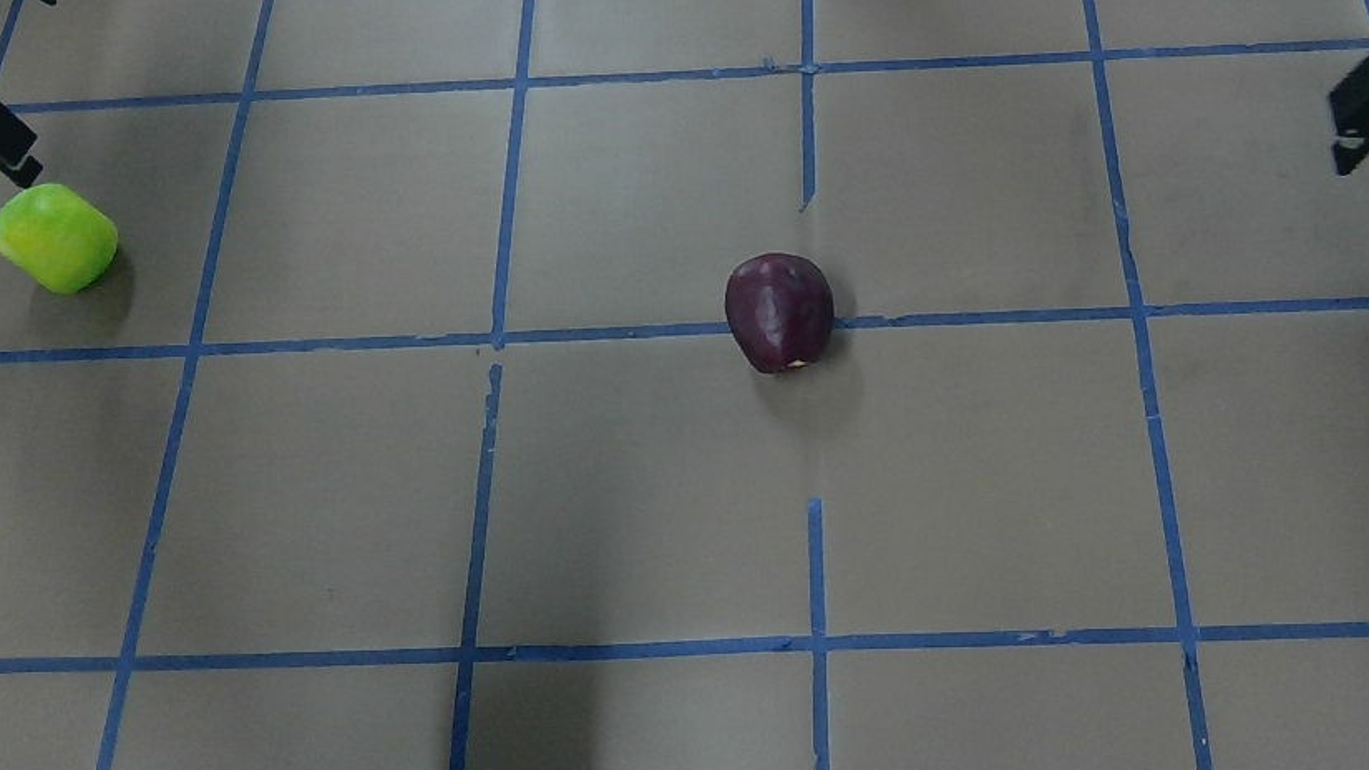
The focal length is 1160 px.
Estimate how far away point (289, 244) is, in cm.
94.2
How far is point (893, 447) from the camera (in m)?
0.839
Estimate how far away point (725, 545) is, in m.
0.819
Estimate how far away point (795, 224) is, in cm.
91.8
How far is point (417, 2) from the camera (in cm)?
104.2
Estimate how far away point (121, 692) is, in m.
0.799
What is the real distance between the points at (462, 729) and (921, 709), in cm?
30.6
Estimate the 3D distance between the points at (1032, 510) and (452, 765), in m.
0.429
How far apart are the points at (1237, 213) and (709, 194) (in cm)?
41.7
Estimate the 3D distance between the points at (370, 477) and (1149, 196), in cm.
63.3
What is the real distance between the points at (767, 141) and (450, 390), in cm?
32.1
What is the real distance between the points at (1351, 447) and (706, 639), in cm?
47.6
